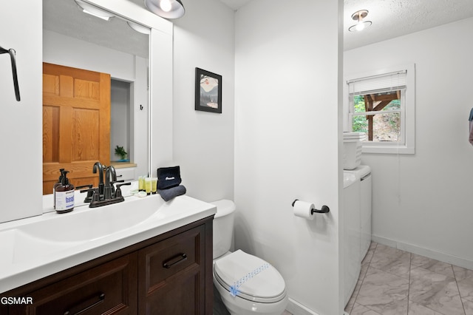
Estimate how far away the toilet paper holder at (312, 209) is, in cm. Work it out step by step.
Edges: (291, 204), (329, 212)
Actual size ≈ 26.2 cm
Size in the image = √((329 - 291)² + (212 - 204)²) = 39 px
Focal length ≈ 220 px
Distance from the camera = focal length × actual size / size in the image = 220 × 26.2 / 39 = 147.8 cm
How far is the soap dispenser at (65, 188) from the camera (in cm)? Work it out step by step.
Edges: (63, 168), (63, 213)
Actual size ≈ 21.9 cm
Size in the image = 213 - 168 = 45 px
Distance from the camera = focal length × actual size / size in the image = 220 × 21.9 / 45 = 107.1 cm
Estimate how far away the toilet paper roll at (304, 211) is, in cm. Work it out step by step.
Edges: (293, 203), (314, 208)
Actual size ≈ 14.9 cm
Size in the image = √((314 - 293)² + (208 - 203)²) = 22 px
Distance from the camera = focal length × actual size / size in the image = 220 × 14.9 / 22 = 149.0 cm
